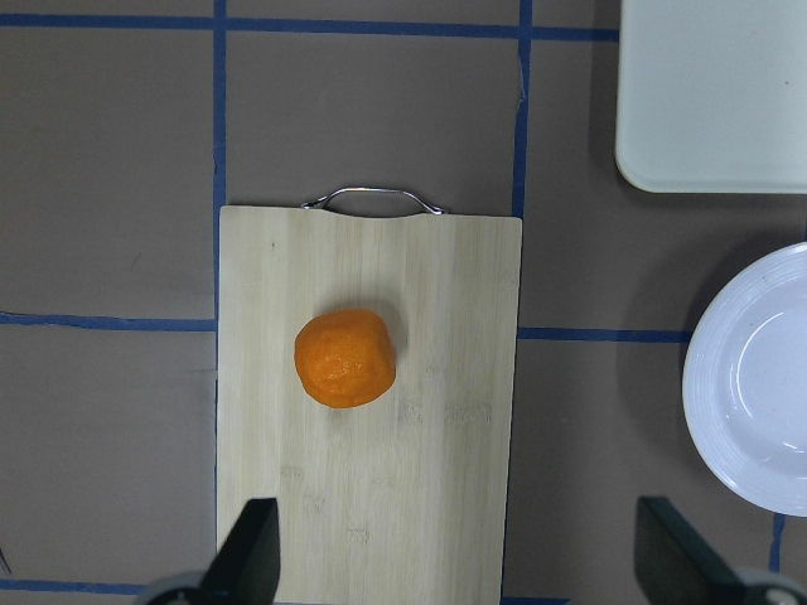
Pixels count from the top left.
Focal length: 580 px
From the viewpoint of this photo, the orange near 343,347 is 42cm away.
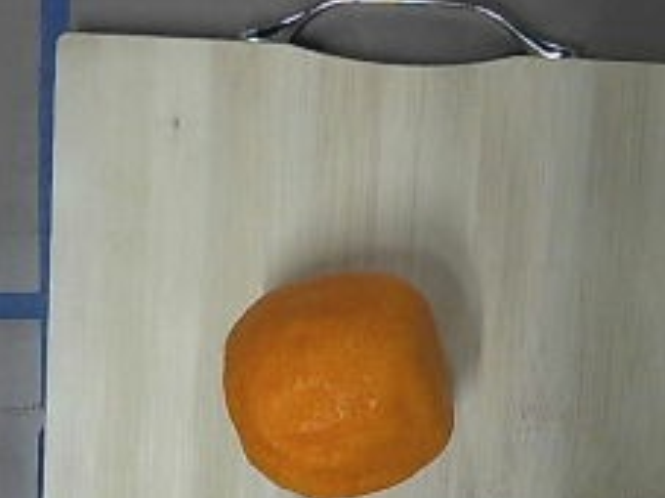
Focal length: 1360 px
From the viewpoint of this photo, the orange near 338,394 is 42cm away.
